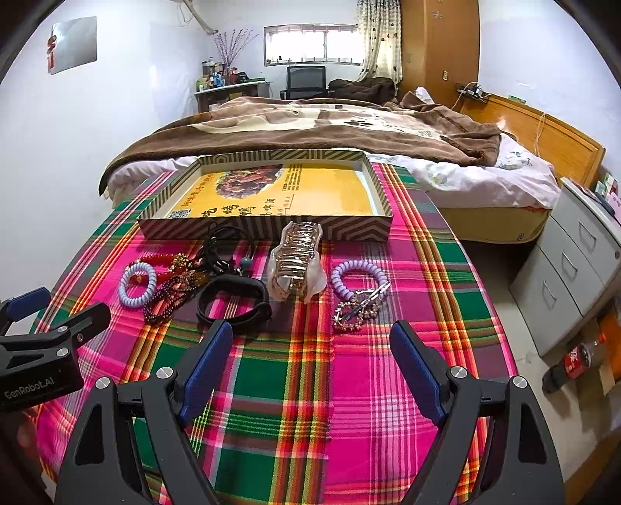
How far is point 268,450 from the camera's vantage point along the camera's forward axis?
0.117 metres

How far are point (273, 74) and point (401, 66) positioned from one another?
143.1 centimetres

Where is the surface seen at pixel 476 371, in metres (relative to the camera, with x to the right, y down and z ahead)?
(0.140, 0.092, 0.146)

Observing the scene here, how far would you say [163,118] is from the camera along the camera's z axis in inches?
59.88

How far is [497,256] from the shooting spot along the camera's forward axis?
953 mm

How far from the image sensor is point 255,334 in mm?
184

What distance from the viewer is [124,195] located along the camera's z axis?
25.39 inches

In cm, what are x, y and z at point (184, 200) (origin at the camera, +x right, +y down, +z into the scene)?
(-20.5, -9.9, 34.9)

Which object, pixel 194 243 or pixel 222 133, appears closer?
pixel 194 243

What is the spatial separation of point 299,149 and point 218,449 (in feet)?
1.474

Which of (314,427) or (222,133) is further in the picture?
(222,133)

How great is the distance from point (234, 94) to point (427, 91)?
1.949 m

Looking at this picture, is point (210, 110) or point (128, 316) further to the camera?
point (210, 110)

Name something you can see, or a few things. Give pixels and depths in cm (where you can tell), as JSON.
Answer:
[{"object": "purple coil tie", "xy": [359, 270]}, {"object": "shallow striped box", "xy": [349, 229], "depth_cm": 25.6}, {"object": "blue coil hair tie", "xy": [137, 299]}, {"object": "rhinestone clip", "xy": [359, 309], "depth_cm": 19.4}, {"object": "black band", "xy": [233, 307]}, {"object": "cola bottle", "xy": [575, 357]}]

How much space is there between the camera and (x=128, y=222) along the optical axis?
1.050 ft

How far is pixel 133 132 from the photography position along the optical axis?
1.224 meters

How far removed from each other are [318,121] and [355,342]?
1045 millimetres

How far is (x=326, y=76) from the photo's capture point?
2.085 metres
